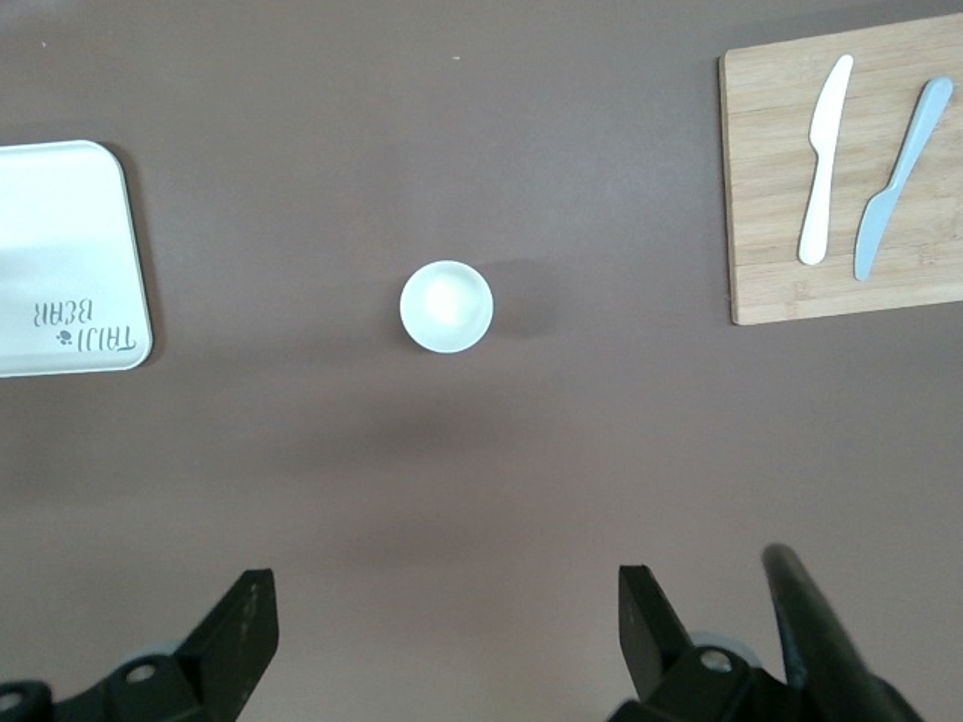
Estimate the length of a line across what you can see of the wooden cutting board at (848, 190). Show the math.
Physical size ≈ 23.7 cm
Endpoints: (840, 34), (855, 311)
Size in pixels = √((855 - 840)² + (311 - 34)²) = 277 px
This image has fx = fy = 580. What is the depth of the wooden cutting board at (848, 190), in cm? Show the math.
Distance = focal length · physical size / size in pixels = 580 · 23.7 / 277 = 49.6 cm
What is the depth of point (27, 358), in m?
0.592
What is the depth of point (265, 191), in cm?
55.0
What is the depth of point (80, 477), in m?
0.619
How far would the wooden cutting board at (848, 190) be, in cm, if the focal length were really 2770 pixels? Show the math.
Distance = focal length · physical size / size in pixels = 2770 · 23.7 / 277 = 237.0 cm
